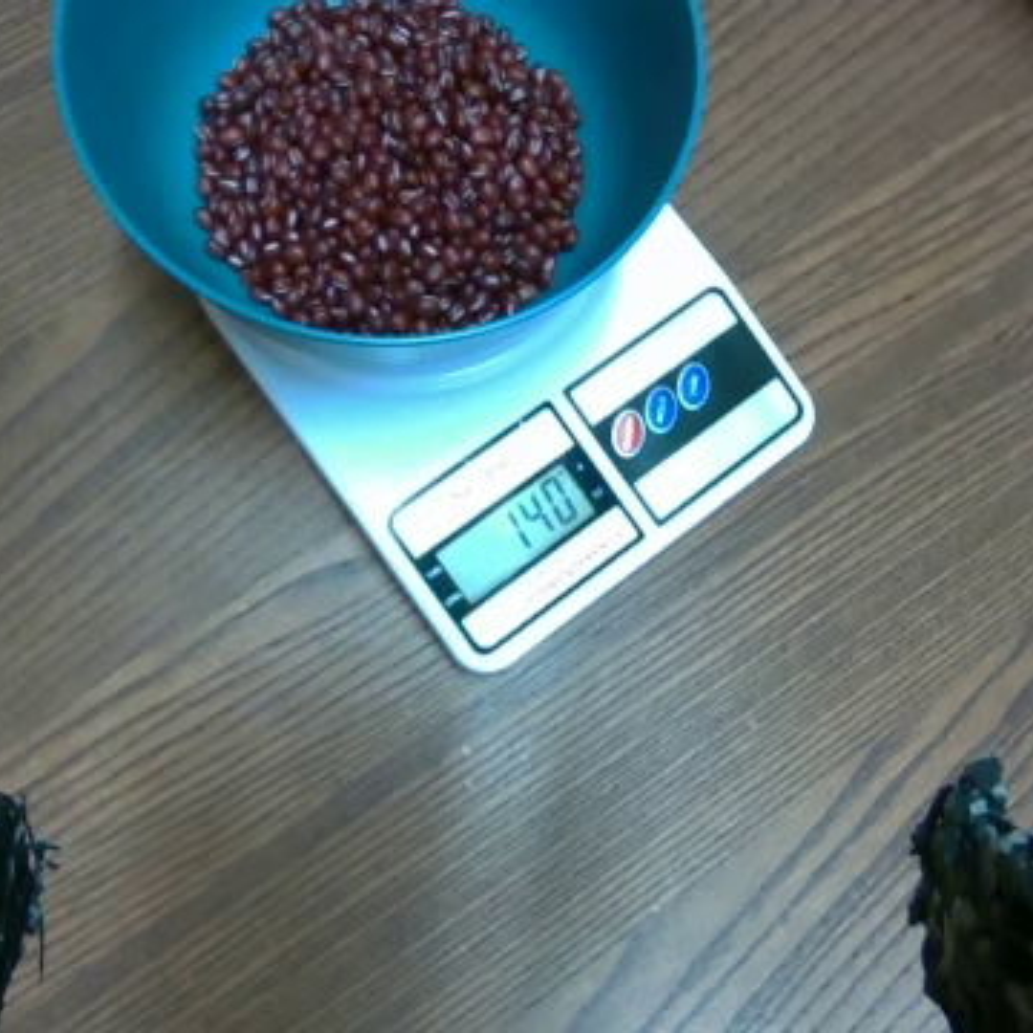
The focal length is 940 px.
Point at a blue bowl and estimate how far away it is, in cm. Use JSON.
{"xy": [144, 53], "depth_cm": 26.2}
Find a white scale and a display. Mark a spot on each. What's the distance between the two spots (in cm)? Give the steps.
White scale: at (532, 449), depth: about 30.6 cm
Display: at (532, 520), depth: about 30.4 cm
Offset across the image: about 2.3 cm
Depth offset = 30.6 - 30.4 = 0.2 cm
Total distance = sqrt(offset across the image^2 + depth offset^2) = sqrt(2.3^2 + 0.2^2) = 2.3 cm
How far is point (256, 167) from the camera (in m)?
0.286
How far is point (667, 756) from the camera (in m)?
0.312
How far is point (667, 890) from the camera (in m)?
0.304
